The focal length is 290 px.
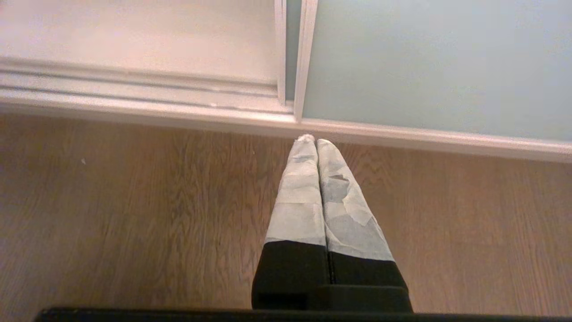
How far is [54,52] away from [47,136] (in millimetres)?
209

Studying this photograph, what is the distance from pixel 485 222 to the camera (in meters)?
0.699

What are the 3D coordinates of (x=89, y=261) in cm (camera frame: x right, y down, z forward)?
(-44.4, 22.3, 63.3)

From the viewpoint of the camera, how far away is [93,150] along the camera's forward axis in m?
0.707

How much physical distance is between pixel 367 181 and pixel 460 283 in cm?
31.4

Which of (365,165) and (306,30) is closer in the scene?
(306,30)

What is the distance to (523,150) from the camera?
72.5 cm

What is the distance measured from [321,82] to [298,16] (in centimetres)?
14.0

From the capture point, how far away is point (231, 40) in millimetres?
720

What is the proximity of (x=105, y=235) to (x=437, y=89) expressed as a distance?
761 millimetres

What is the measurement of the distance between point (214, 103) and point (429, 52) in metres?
0.461

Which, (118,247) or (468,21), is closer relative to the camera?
(468,21)

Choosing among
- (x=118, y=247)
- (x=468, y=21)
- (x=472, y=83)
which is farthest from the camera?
(x=118, y=247)

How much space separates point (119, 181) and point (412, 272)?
730mm

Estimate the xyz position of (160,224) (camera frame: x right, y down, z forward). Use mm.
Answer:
(-296, 146, 664)

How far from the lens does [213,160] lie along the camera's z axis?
28.08 inches

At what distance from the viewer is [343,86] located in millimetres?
519

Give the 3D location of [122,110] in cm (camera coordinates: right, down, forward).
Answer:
(-39.0, -12.3, 67.1)

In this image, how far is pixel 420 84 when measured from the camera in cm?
49.5

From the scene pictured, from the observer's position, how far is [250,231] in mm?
669

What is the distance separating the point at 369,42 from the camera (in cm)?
40.5

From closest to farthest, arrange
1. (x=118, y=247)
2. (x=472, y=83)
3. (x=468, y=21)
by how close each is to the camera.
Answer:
(x=468, y=21) < (x=472, y=83) < (x=118, y=247)

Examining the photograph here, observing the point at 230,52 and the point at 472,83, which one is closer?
the point at 472,83
